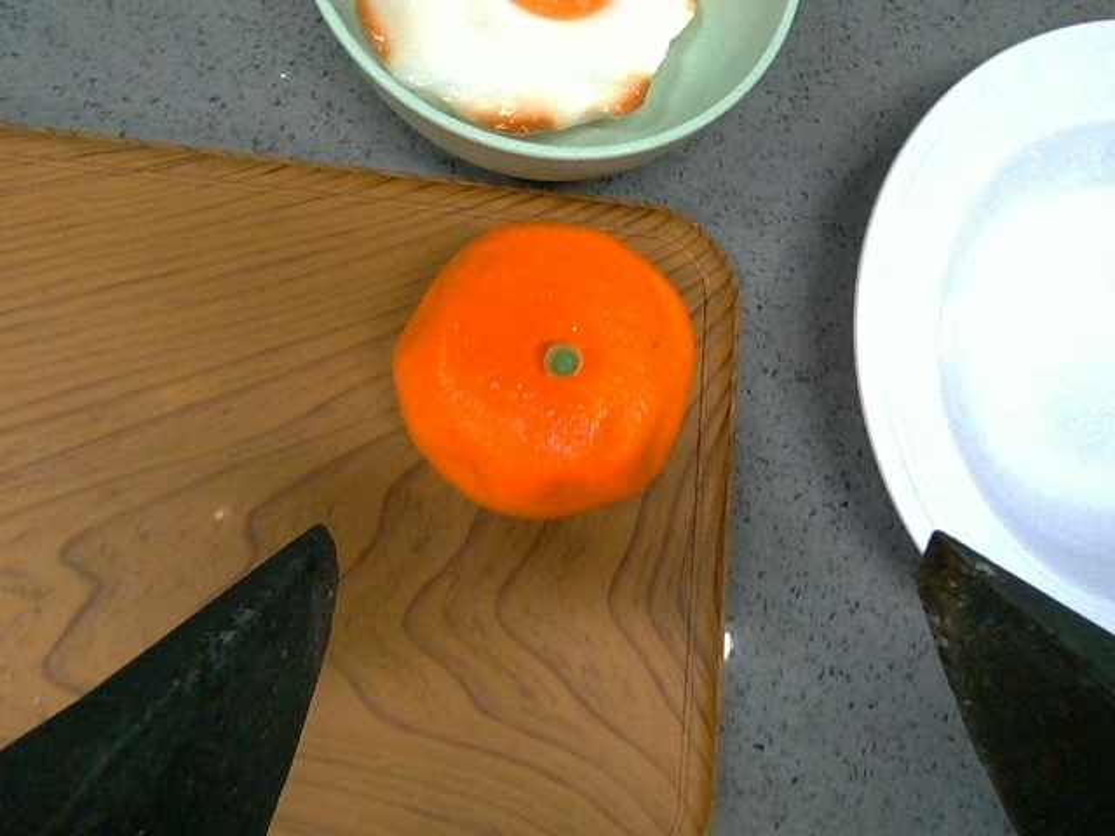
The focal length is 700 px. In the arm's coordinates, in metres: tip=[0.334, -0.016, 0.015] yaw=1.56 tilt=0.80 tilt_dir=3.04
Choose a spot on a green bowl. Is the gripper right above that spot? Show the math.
Green bowl: at (725, 51)
Going straight down, the gripper lands at: (548, 586)
Offset right in the image ≈ 0.043 m
Offset up in the image ≈ 0.150 m
Image right, in the arm's axes = (cos(yaw), sin(yaw)) = (cos(1.56), sin(1.56)) = (0.011, 1.000)
Image up, in the arm's axes = (-sin(yaw), cos(yaw)) = (-1.000, 0.011)
Move = offset right * image right + offset up * image up = 0.043 * (0.011, 1.000) + 0.150 * (-1.000, 0.011) = (-0.150, 0.045) m
New position = tip + move = (0.334, -0.016) + (-0.150, 0.045) = (0.184, 0.029) m
Distance to move = sqrt((-0.150)^2 + 0.045^2) = 0.157 m
Lined up (within 0.02 m)? 0.157 >= 0.02, so no
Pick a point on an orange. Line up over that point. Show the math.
Orange: at (544, 364)
Going straight down, the gripper lands at: (548, 586)
Offset right in the image ≈ -0.009 m
Offset up in the image ≈ 0.042 m
Image right, in the arm's axes = (cos(yaw), sin(yaw)) = (cos(1.56), sin(1.56)) = (0.011, 1.000)
Image up, in the arm's axes = (-sin(yaw), cos(yaw)) = (-1.000, 0.011)
Move = offset right * image right + offset up * image up = -0.009 * (0.011, 1.000) + 0.042 * (-1.000, 0.011) = (-0.042, -0.009) m
New position = tip + move = (0.334, -0.016) + (-0.042, -0.009) = (0.292, -0.025) m
Distance to move = sqrt((-0.042)^2 + (-0.009)^2) = 0.043 m
Already lined up (within 0.02 m)? 0.043 >= 0.02, so no
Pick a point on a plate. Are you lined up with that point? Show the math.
Plate: at (985, 291)
Going straight down, the gripper lands at: (548, 586)
Offset right in the image ≈ 0.148 m
Offset up in the image ≈ 0.103 m
Image right, in the arm's axes = (cos(yaw), sin(yaw)) = (cos(1.56), sin(1.56)) = (0.011, 1.000)
Image up, in the arm's axes = (-sin(yaw), cos(yaw)) = (-1.000, 0.011)
Move = offset right * image right + offset up * image up = 0.148 * (0.011, 1.000) + 0.103 * (-1.000, 0.011) = (-0.101, 0.149) m
New position = tip + move = (0.334, -0.016) + (-0.101, 0.149) = (0.233, 0.133) m
Distance to move = sqrt((-0.101)^2 + 0.149^2) = 0.180 m
Lined up (within 0.02 m)? 0.180 >= 0.02, so no
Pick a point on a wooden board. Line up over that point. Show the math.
Wooden board: at (206, 305)
Going straight down, the gripper lands at: (548, 586)
Offset right in the image ≈ -0.102 m
Offset up in the image ≈ 0.075 m
Image right, in the arm's axes = (cos(yaw), sin(yaw)) = (cos(1.56), sin(1.56)) = (0.011, 1.000)
Image up, in the arm's axes = (-sin(yaw), cos(yaw)) = (-1.000, 0.011)
Move = offset right * image right + offset up * image up = -0.102 * (0.011, 1.000) + 0.075 * (-1.000, 0.011) = (-0.076, -0.101) m
New position = tip + move = (0.334, -0.016) + (-0.076, -0.101) = (0.258, -0.117) m
Distance to move = sqrt((-0.076)^2 + (-0.101)^2) = 0.126 m
Already lined up (within 0.02 m)? 0.126 >= 0.02, so no
